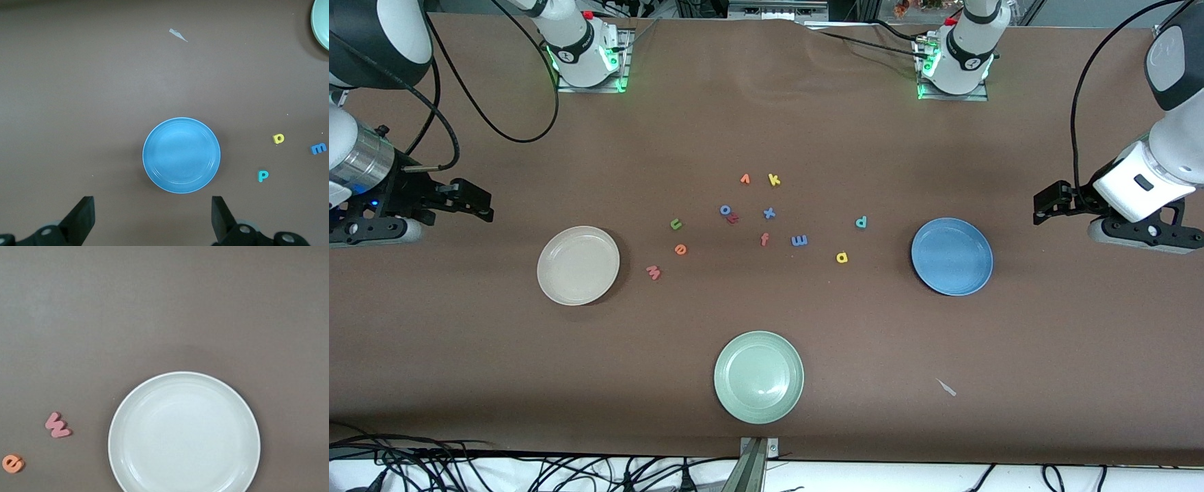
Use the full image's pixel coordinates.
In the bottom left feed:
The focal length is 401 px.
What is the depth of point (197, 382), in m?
0.52
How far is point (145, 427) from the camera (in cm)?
53.6
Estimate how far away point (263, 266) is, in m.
0.51
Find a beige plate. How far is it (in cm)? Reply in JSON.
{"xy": [185, 445], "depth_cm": 53.8}
